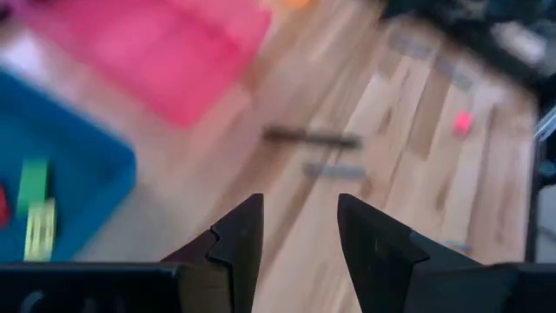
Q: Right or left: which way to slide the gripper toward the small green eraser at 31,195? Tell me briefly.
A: Relative to the end effector, the small green eraser at 31,195 falls on the left.
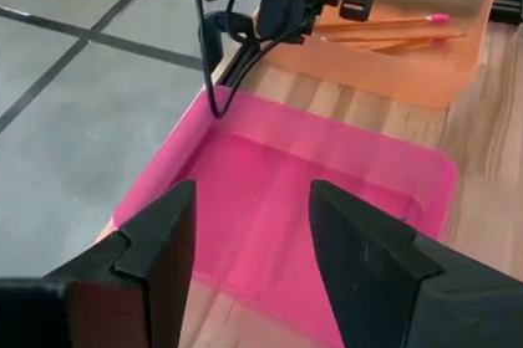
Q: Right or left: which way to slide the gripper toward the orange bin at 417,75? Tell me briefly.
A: Relative to the end effector, the orange bin at 417,75 falls on the right.
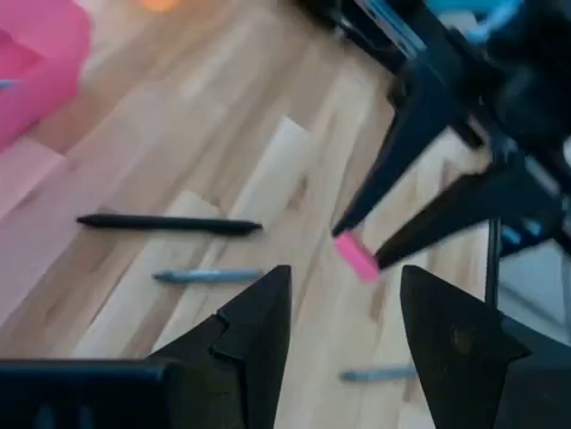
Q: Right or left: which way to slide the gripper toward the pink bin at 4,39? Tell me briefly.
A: Relative to the end effector, the pink bin at 4,39 falls on the left.
